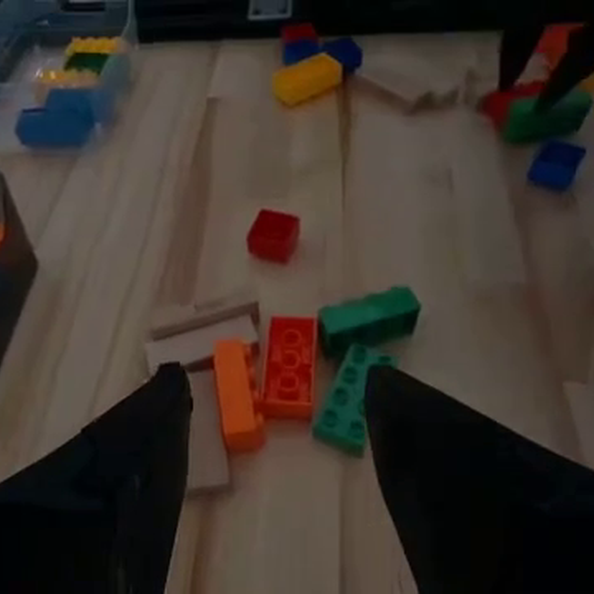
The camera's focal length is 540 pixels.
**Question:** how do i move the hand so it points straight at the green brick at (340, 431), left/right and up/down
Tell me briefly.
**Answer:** Go 50 mm to the right and 122 mm down.

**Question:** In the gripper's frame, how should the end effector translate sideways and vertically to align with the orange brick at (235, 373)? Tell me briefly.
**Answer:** Move 12 mm to the left and 98 mm down.

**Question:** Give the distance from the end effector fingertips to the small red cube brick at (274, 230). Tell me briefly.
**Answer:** 306 mm.

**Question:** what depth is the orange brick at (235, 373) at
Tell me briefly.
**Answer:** Roughly 328 mm from the viewpoint.

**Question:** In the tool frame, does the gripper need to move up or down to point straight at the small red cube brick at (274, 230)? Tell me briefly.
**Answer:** It's down in the gripper's frame.

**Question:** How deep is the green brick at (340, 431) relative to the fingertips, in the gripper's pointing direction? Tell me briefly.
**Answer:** 171 mm or so.

